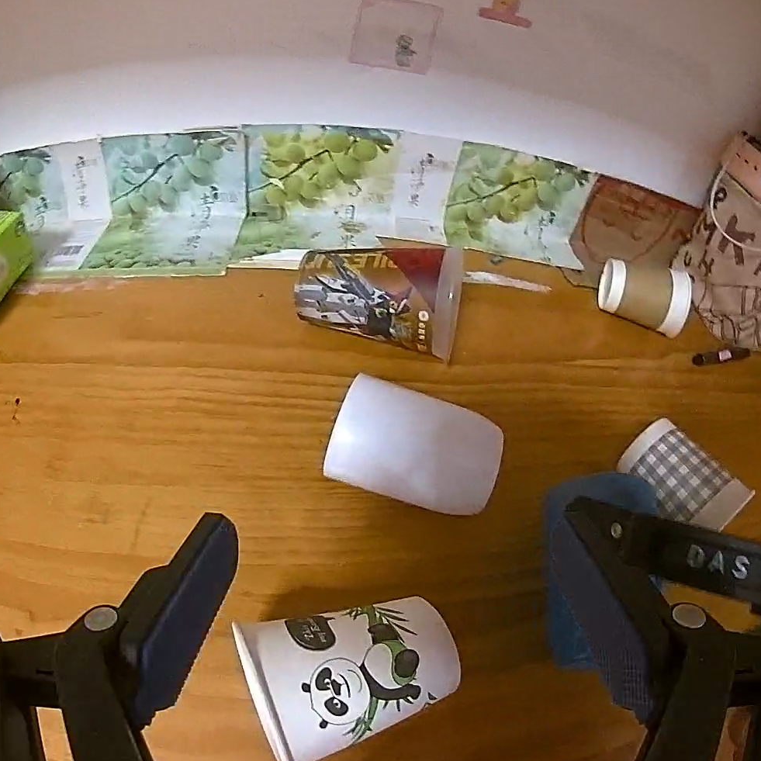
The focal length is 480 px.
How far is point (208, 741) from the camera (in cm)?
17.2
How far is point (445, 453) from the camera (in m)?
0.24
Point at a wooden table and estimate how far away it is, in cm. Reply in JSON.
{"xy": [39, 432], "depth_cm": 26.1}
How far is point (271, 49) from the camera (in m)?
0.33
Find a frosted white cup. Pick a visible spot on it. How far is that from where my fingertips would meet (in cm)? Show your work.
Where the fingertips would meet: pixel (388, 517), depth: about 13.1 cm
Frosted white cup: pixel (411, 444), depth: about 24.1 cm
Ahead = object depth - fingertip depth = 24.1 - 13.1 = 11.0 cm
Right of the fingertips: about 1.2 cm
Down from the fingertips: about -0.9 cm
Total distance = sqrt(ahead^2 + right^2 + down^2) = sqrt(11.0^2 + 1.2^2 + (-0.9)^2) = 11.1 cm
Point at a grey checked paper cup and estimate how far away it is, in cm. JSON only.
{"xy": [683, 475], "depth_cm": 25.1}
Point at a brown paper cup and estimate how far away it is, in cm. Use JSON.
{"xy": [644, 298], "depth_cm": 39.9}
